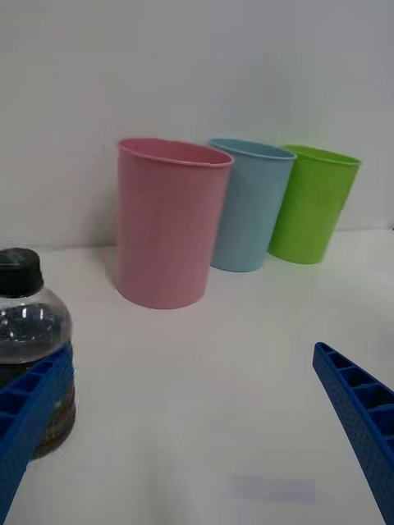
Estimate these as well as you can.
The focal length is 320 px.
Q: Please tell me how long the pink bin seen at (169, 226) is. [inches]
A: 10
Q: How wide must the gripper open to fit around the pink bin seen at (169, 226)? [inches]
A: 6
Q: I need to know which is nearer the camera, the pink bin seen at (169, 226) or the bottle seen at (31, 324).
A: bottle
